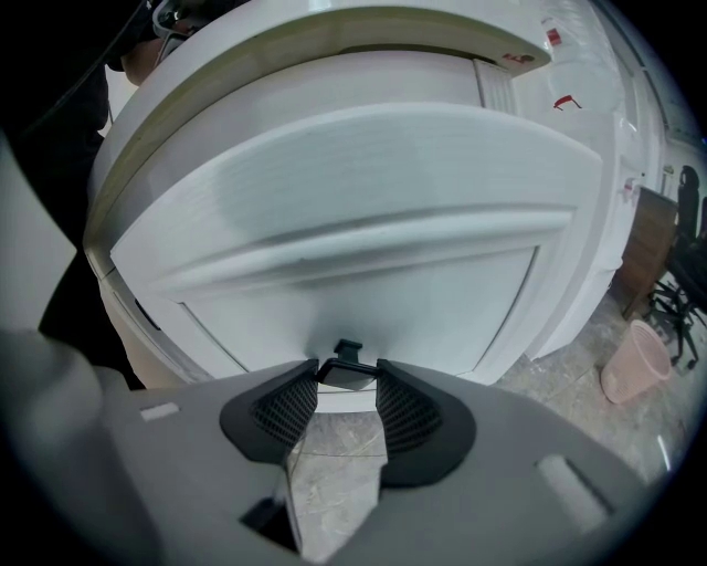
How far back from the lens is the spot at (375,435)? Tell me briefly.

About 0.349 metres from the camera.

